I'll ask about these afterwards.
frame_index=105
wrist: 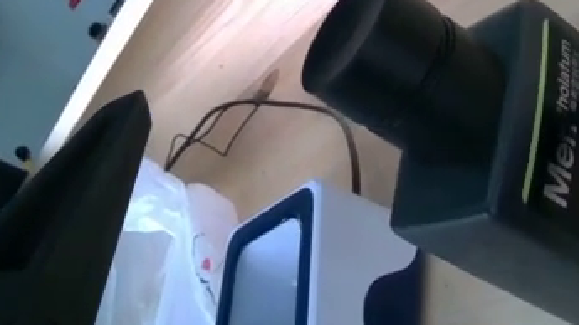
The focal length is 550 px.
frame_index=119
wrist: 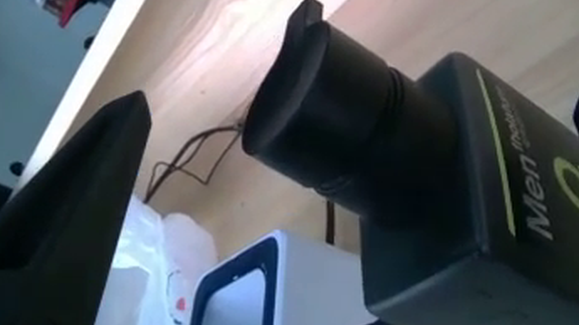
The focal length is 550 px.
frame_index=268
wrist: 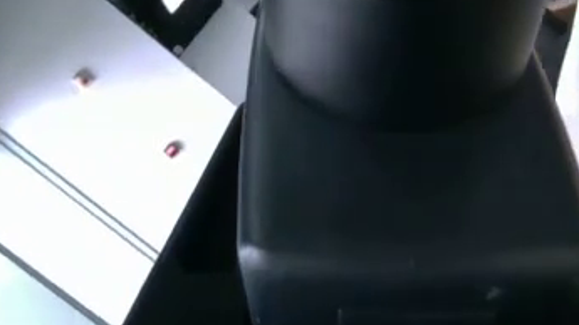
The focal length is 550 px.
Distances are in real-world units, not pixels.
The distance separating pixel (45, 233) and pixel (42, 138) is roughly 50 cm.
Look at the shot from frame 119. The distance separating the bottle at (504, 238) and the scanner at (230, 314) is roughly 19 cm.
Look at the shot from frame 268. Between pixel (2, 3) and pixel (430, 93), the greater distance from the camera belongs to pixel (2, 3).
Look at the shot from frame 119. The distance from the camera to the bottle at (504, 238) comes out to 10 cm.
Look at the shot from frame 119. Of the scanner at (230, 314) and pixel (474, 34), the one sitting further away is pixel (474, 34).
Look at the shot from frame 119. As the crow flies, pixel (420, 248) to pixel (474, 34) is 23 cm.
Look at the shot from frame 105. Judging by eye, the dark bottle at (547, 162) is 11 cm from the camera.
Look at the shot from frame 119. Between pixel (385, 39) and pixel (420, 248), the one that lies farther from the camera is pixel (385, 39).
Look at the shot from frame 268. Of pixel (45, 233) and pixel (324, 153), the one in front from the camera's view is pixel (324, 153).
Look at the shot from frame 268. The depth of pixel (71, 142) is 297 cm.
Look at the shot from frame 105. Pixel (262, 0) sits 57 cm from the camera.
